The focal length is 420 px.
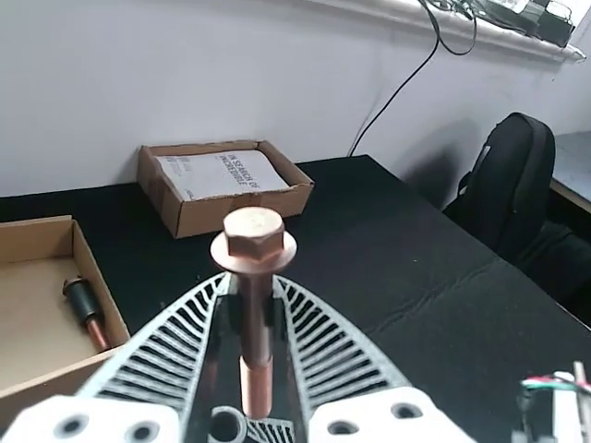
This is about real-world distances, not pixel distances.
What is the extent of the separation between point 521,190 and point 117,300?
84.4cm

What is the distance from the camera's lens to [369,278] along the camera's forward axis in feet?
1.731

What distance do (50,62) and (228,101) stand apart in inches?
8.15

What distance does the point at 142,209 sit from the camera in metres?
0.512

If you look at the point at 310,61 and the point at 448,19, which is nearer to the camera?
the point at 310,61

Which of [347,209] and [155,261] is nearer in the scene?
[155,261]

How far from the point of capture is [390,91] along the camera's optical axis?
731 millimetres

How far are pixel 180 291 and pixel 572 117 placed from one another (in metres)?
1.393

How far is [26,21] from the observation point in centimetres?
35.1

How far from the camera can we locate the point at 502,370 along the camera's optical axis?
0.461 metres

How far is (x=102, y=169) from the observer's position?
485 mm

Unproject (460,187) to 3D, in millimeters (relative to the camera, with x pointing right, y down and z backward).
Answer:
(387, -78, -983)

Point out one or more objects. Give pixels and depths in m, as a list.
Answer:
- bolt (254, 242): 0.106 m

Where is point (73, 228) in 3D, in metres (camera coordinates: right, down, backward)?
(-0.212, 0.007, -0.399)

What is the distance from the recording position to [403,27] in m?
0.651

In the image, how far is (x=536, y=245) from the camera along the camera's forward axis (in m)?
1.150

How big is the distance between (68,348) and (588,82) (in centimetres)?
147.2

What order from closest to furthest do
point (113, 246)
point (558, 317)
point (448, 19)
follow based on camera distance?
point (113, 246)
point (558, 317)
point (448, 19)
